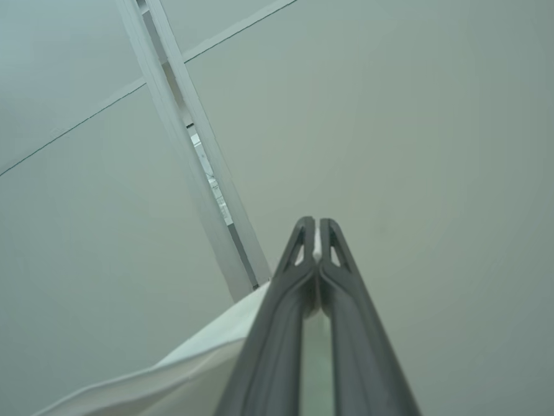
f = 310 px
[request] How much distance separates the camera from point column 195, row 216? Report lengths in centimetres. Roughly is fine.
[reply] roughly 41cm
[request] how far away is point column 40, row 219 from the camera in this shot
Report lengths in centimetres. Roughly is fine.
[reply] roughly 39cm
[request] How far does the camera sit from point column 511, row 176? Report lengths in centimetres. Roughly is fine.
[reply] roughly 32cm
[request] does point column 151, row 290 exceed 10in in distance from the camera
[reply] yes
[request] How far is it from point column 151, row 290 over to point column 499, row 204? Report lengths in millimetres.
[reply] roughly 435mm
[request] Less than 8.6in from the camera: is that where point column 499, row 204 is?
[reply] no
